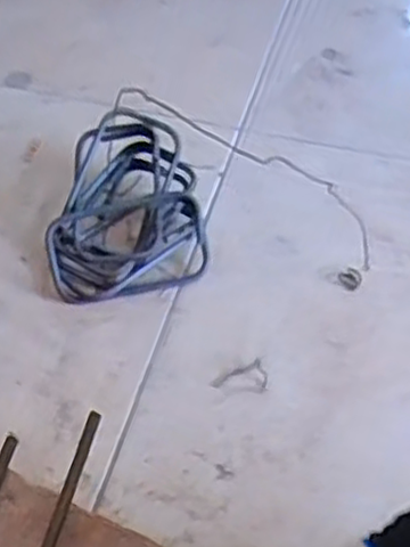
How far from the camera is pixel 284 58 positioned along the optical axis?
3.106 ft

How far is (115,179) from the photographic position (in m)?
0.81

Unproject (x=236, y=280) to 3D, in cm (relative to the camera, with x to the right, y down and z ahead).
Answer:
(2.8, 0.8, 75.5)

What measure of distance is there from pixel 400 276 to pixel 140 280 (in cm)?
23.8

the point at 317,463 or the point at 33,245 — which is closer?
the point at 317,463

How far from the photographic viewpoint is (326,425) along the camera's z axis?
662 mm

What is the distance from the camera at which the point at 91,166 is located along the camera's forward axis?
0.80 metres

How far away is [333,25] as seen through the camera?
100.0 cm

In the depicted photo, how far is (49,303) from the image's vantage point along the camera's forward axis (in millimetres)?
724

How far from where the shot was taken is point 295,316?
0.73 metres

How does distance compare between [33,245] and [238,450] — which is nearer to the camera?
[238,450]

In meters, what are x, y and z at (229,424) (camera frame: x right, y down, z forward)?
(0.021, 0.125, 0.657)

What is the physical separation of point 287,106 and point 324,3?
183 mm

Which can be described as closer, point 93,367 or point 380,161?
point 93,367

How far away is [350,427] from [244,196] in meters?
0.26

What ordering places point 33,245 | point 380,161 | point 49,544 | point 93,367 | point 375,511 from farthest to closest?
point 380,161 → point 33,245 → point 93,367 → point 375,511 → point 49,544

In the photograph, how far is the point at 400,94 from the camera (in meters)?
0.91

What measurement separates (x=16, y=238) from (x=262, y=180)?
246 mm

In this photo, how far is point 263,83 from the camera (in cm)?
92.4

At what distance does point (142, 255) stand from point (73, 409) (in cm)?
16.4

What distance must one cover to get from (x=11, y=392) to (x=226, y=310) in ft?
0.67

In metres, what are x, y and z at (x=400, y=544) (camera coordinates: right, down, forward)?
(0.104, 0.144, 0.420)

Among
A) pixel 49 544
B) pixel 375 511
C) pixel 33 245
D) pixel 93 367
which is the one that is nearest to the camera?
pixel 49 544
